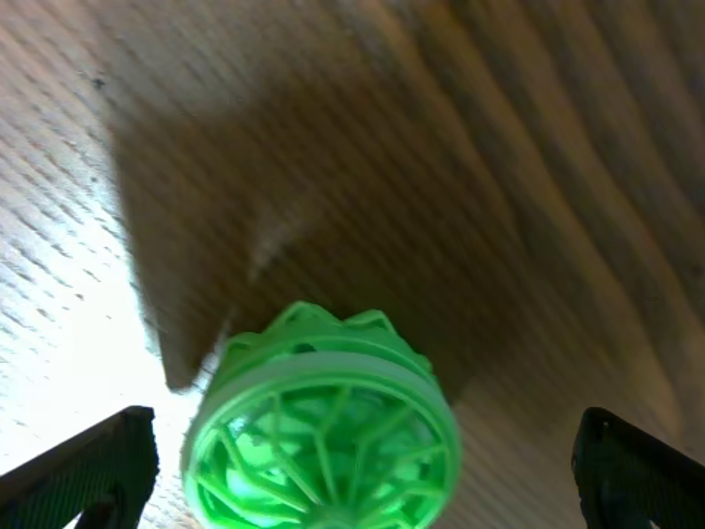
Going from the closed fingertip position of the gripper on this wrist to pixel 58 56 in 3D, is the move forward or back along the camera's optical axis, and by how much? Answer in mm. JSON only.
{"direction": "back", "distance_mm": 17}

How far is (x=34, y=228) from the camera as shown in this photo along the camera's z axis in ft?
0.292

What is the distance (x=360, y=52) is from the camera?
0.268 ft

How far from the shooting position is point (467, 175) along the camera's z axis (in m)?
0.092

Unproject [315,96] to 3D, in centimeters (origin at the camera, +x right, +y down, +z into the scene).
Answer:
(-0.7, -3.0, 8.4)

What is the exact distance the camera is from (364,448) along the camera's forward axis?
0.084 meters

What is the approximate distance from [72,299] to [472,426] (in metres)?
0.094

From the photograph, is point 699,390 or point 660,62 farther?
point 699,390

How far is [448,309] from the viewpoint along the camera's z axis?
10.3 centimetres

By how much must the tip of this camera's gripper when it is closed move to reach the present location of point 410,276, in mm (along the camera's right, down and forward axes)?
(12, -31, 4)

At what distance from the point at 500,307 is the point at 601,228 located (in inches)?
1.04

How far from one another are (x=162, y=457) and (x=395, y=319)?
65mm

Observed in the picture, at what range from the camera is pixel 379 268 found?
98mm

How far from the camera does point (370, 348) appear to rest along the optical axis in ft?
0.294

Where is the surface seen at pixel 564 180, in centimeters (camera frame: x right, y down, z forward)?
(4.2, -1.7, 9.3)

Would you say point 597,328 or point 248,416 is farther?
point 597,328

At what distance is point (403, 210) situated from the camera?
93 millimetres

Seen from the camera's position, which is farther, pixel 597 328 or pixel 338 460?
pixel 597 328

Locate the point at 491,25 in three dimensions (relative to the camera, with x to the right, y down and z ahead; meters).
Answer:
(0.024, -0.041, 0.082)

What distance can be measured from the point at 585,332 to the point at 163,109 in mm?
99

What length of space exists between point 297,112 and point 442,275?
43 mm

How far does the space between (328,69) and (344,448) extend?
0.066 meters

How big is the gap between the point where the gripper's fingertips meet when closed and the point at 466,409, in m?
0.033

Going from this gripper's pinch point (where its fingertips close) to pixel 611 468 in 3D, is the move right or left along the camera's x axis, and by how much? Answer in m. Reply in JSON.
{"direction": "right", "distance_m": 0.044}

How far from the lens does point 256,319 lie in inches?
3.94
